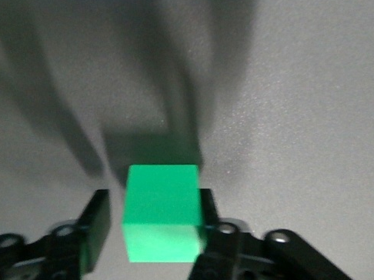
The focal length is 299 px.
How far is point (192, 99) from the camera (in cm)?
13.1
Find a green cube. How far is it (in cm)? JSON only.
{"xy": [161, 213], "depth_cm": 13.6}
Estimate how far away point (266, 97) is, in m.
0.13
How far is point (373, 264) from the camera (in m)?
0.21
